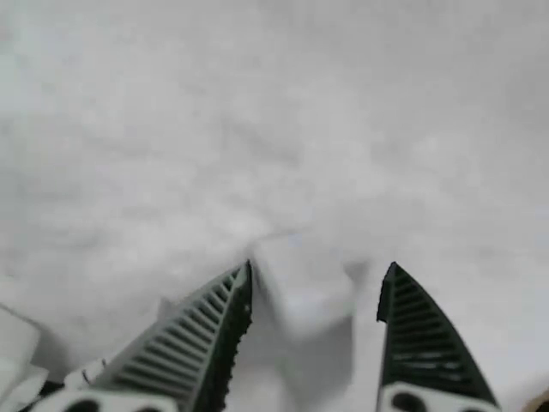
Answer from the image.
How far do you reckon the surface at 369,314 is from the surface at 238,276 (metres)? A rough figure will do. 0.07
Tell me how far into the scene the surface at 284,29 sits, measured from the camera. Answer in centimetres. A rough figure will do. 10
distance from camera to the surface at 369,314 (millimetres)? 157
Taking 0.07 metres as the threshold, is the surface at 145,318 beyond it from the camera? Yes
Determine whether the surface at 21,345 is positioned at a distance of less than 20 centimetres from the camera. Yes
